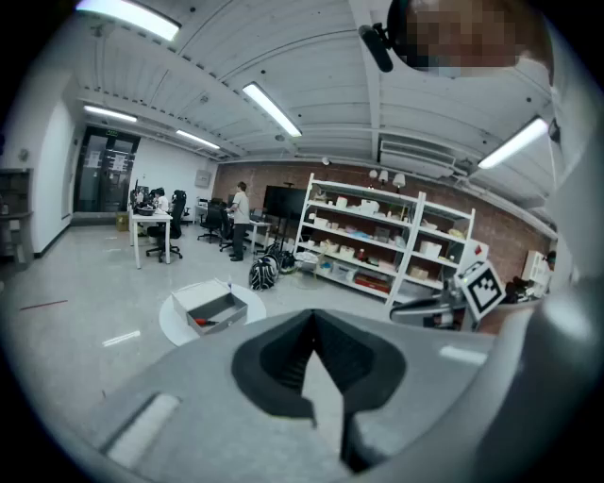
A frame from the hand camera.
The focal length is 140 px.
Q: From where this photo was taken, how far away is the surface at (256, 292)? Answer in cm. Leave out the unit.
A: 187.7
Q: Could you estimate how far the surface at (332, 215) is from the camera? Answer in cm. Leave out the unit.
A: 301.1
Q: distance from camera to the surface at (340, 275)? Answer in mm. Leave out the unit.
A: 2614
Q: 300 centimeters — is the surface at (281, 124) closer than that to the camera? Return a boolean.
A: True
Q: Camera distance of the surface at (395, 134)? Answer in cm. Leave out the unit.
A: 169.6
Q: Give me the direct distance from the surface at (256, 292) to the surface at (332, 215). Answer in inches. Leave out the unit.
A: 83.7
